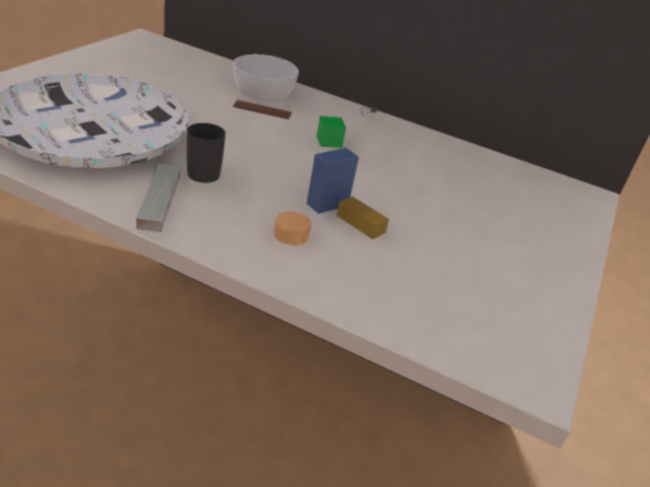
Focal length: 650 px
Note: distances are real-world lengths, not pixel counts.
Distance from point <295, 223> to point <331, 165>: 9 cm
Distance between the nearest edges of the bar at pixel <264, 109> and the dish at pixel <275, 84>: 2 cm
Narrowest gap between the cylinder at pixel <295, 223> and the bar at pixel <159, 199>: 14 cm
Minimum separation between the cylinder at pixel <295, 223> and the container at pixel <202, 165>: 13 cm
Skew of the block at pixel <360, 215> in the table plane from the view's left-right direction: 44°
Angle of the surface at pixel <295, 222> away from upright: 90°
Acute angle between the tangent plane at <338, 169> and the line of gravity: 0°
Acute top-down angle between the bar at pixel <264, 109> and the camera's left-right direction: 10°
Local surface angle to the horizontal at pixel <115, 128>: 0°
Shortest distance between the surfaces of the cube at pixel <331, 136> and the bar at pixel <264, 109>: 7 cm
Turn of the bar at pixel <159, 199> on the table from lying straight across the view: 89°
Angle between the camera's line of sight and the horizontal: 35°
